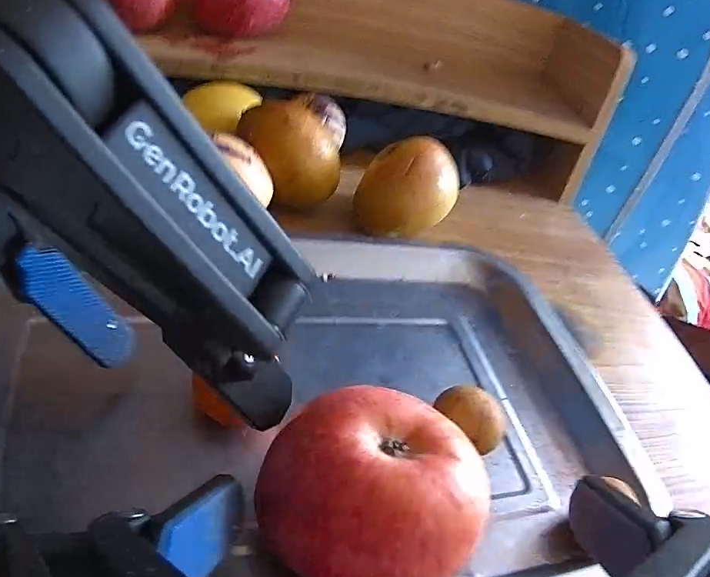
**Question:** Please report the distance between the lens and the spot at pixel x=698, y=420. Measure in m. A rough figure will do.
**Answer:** 0.27 m.

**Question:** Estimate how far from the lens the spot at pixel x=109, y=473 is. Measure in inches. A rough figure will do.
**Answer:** 7 in.

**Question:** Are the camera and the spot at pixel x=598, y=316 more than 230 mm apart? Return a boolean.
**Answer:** True

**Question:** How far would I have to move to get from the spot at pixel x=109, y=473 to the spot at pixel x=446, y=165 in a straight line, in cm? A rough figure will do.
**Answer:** 24 cm.

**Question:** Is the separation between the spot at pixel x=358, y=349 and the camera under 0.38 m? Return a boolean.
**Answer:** True

